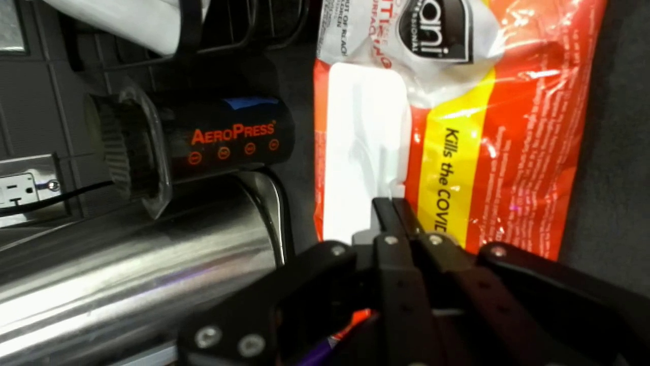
> I'd like to know the distance between the surface at x=212, y=121 and the steel flask located at x=142, y=269. Tell me briefly.
About 133 millimeters.
> Tell me the distance from the viewpoint to the black AeroPress located at x=223, y=134. Tell me briefly.
Its depth is about 282 millimeters.
> Work out whether the orange packet located at x=533, y=132 or the white lid located at x=355, y=148 is the more distant one. Tell me briefly.
It would be the white lid.
